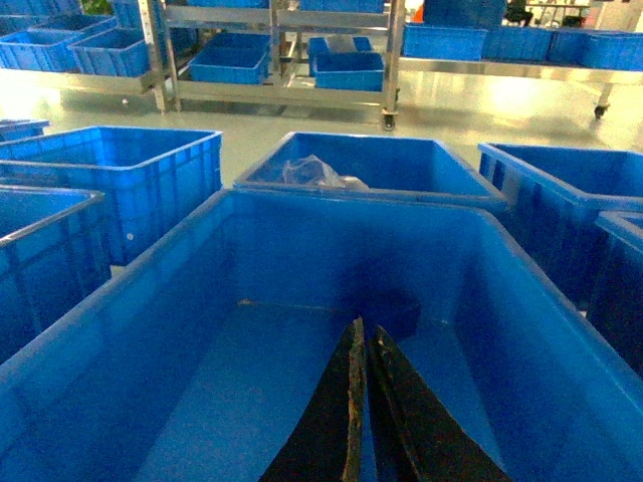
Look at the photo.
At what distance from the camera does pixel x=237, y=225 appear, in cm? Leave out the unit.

51.2

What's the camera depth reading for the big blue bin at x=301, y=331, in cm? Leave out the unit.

50.0

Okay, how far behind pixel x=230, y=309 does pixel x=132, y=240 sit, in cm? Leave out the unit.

10.7

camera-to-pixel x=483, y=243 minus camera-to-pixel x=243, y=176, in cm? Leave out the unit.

-11.6

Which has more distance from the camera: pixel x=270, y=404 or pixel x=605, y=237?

pixel x=605, y=237

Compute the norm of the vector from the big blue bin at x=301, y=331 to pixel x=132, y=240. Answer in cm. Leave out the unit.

32.7

